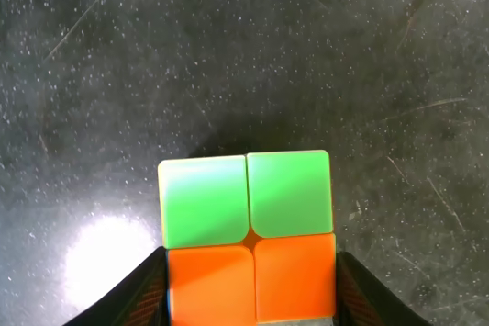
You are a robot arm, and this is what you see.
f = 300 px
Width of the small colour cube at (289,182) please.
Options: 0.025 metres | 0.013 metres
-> 0.025 metres
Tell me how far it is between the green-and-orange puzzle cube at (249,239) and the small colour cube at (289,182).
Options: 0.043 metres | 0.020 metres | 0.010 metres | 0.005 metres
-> 0.020 metres
